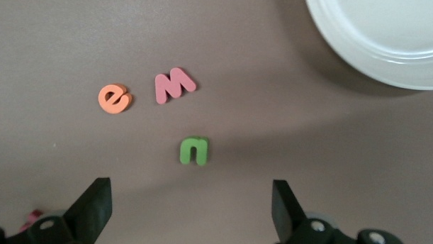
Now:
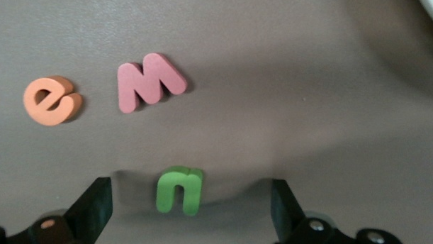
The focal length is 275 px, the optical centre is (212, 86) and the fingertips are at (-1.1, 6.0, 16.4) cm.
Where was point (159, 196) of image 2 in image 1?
[181, 154]
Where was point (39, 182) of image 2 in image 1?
[106, 150]
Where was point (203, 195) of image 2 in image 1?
[208, 152]
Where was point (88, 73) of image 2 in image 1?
[136, 80]
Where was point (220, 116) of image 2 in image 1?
[216, 104]
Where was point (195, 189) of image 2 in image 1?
[203, 149]
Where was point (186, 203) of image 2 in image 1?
[198, 158]
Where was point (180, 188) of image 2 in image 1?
[194, 148]
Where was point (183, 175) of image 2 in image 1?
[195, 140]
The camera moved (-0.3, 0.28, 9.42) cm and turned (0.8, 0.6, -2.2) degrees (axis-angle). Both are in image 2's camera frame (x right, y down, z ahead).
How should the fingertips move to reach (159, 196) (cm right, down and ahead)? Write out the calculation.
In image 1: (181, 154)
Lens distortion: small
With the camera's turn undone = (181, 154) rotated by (-0.8, -0.6, 2.2) degrees = (175, 157)
Shift in y = 157 - 196 = -39 px
Pixels from centre = 157 - 86 = 71 px
Depth = (focal length * move down - pixels from centre * move ahead) / shift = (275 * 0.28 - 71 * 9.42) / (-39) = (77 - 668.82) / (-39) = -591.82 / (-39) = 15.2 cm
Right of the camera = (x - centre x) * depth / focal length = (159 - 212) * 15.2 / 275 = -2.9 cm
Down from the camera = (y - centre y) * depth / focal length = (196 - 86) * 15.2 / 275 = 6.1 cm
Offset = (right, down, depth) - fingertips = (-2.9, 6.1, 15.2) - (-1.1, 6.0, 16.4) = (-1.8, 0.1, -1.2) cm
Would closing now pinch that exact spot? yes
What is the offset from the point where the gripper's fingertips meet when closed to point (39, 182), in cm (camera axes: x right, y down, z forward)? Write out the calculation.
In image 1: (106, 150)
Lens distortion: small
With the camera's turn undone = (106, 150) rotated by (-0.8, -0.6, 2.2) degrees = (100, 150)
Shift in x = 100 - 39 = 61 px
Pixels from centre = 100 - 212 = -112 px
Depth = (focal length * move right - pixels from centre * move ahead) / shift = (275 * (-0.3) - (-112) * 9.42) / 61 = (-82.5 - (-1055.04)) / 61 = 972.54 / 61 = 15.9 cm
Right of the camera: about -10.1 cm
Down from the camera: about 5.7 cm
Offset = (right, down, depth) - fingertips = (-10.1, 5.7, 15.9) - (-1.1, 6.0, 16.4) = (-9.0, -0.3, -0.5) cm
Would closing now pinch that exact spot? no
